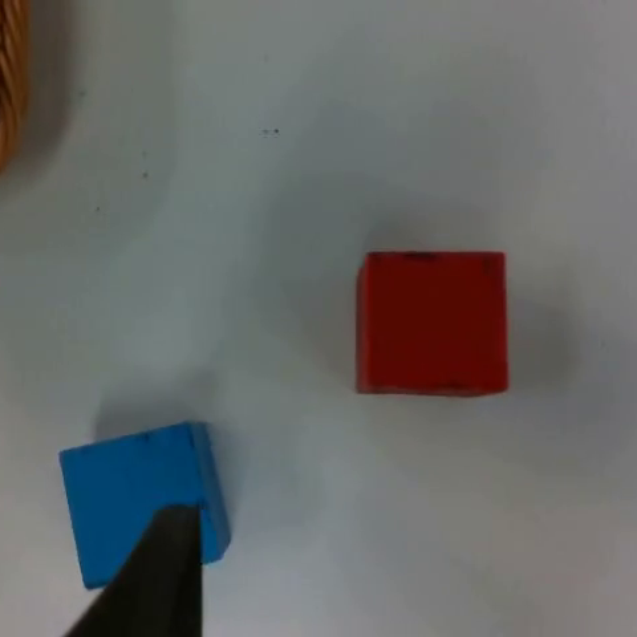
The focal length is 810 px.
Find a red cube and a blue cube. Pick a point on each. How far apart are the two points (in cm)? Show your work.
Red cube: pixel (433, 323), depth ≈ 28.5 cm
Blue cube: pixel (138, 502), depth ≈ 28.5 cm
Difference in the image plane ≈ 12.1 cm
Depth difference = 28.5 - 28.5 = 0.0 cm
Distance = sqrt(difference in the image plane^2 + depth difference^2) = sqrt(12.1^2 + 0.0^2) = 12.1 cm
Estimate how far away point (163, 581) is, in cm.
9.2
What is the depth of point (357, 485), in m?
0.33
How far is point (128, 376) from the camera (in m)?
0.34
